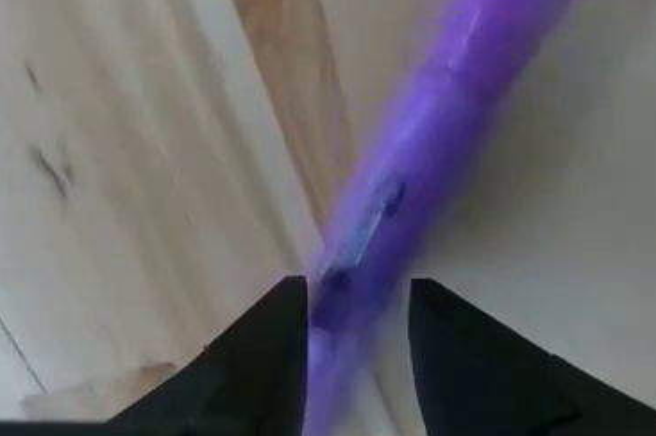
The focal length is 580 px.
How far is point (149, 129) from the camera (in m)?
0.12
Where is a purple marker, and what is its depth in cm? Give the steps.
Position in the image: (435, 133)
Edge pixels: (359, 163), (442, 208)
Size in pixels = sqrt((442 - 359)^2 + (208 - 163)^2) = 94 px
Physical size: about 1.8 cm
Distance from the camera = focal length * physical size / size in pixels = 580 * 1.8 / 94 = 11.1 cm
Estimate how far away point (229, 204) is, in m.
0.12
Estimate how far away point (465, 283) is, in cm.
12.1
